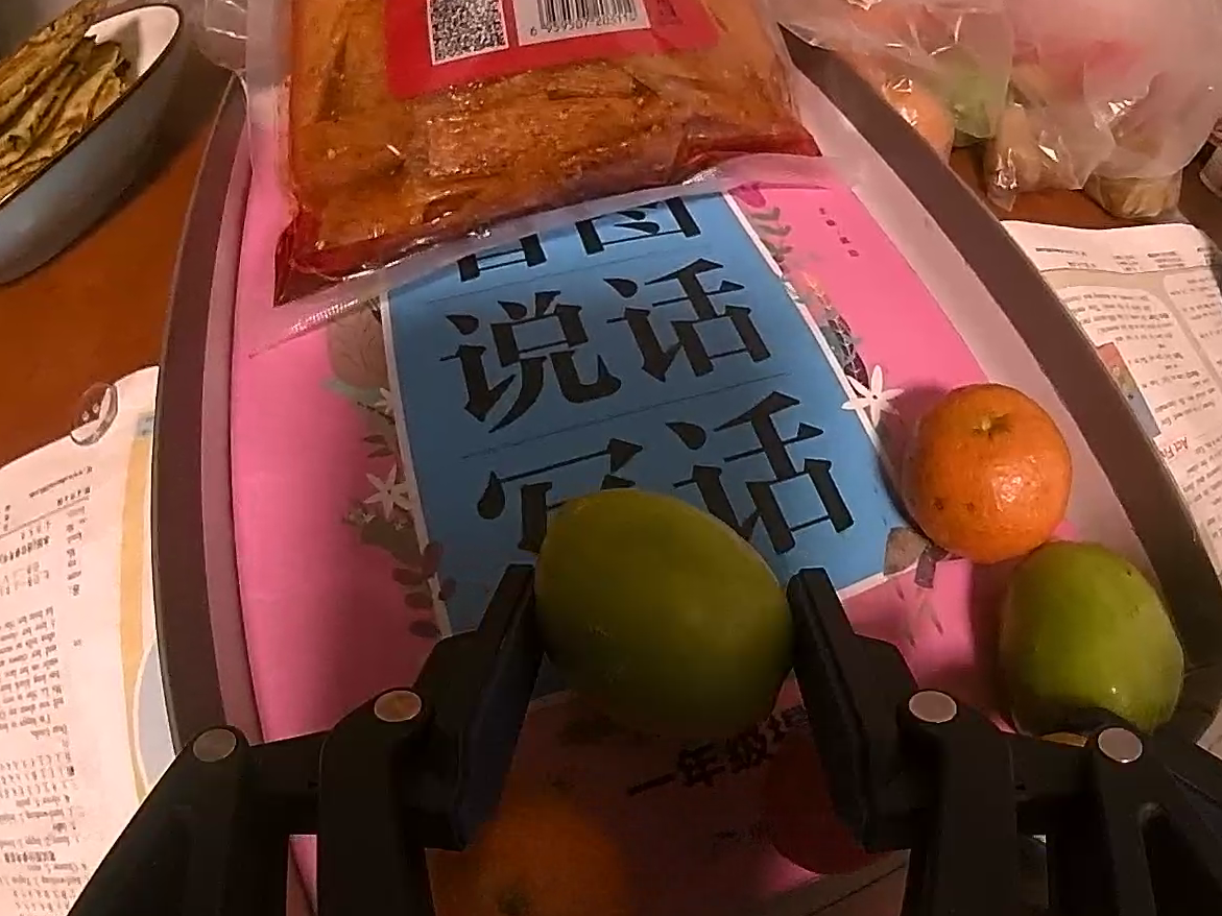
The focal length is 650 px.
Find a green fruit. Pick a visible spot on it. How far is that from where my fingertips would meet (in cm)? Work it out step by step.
Where the fingertips would meet: pixel (672, 584), depth ≈ 13.1 cm
Green fruit: pixel (665, 619), depth ≈ 9.3 cm
Ahead = object depth - fingertip depth = 9.3 - 13.1 = -3.8 cm
Right of the fingertips ≈ -0.1 cm
Down from the fingertips ≈ -0.4 cm
Straight-line distance = sqrt(ahead^2 + right^2 + down^2) = sqrt((-3.8)^2 + (-0.1)^2 + (-0.4)^2) = 3.8 cm
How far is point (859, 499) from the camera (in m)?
0.152
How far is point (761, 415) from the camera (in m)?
0.160
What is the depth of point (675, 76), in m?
0.168
